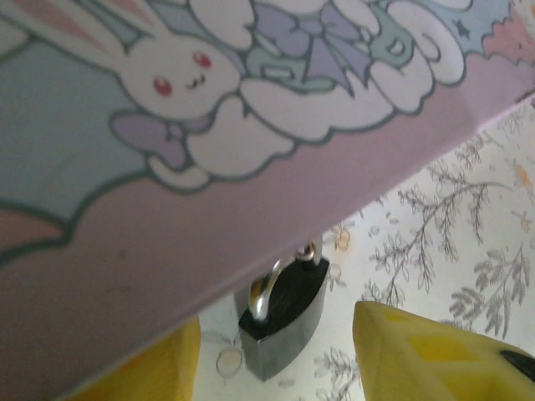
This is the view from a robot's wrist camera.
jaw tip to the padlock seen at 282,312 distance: 0.3cm
